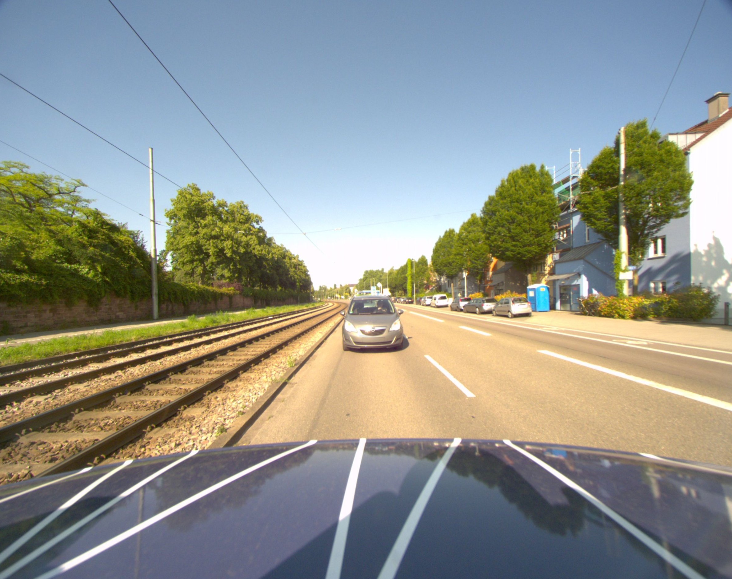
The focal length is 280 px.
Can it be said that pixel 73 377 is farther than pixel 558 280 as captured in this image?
No

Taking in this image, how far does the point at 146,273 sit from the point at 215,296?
985 cm

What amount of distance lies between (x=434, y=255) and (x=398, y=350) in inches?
1682

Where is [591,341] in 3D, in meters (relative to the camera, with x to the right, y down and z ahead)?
(8.02, 1.85, 10.02)

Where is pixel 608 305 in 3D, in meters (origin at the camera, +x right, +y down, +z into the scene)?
(14.02, 0.98, 16.35)

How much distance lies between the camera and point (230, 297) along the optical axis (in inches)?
1252

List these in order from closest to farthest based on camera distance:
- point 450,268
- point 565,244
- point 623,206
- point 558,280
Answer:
point 623,206 → point 558,280 → point 565,244 → point 450,268

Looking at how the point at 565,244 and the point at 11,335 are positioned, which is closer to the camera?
the point at 11,335

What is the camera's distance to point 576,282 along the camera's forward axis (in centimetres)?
2094

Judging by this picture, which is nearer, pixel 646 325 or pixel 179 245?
pixel 646 325

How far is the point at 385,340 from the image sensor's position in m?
7.42

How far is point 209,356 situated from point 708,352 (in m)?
14.9

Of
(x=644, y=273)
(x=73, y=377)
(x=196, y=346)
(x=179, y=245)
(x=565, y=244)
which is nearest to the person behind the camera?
(x=73, y=377)

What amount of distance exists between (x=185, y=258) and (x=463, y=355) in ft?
116

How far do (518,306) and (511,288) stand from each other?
13.0 metres

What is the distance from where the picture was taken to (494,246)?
26388mm

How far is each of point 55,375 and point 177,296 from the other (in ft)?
54.9

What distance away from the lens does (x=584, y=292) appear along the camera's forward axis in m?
20.1

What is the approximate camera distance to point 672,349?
855 centimetres

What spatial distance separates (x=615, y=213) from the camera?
1761 cm

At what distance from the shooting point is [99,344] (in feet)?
29.7

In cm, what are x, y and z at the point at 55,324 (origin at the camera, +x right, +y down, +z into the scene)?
(-1449, 164, 1285)

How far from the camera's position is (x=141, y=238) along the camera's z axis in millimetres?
32216
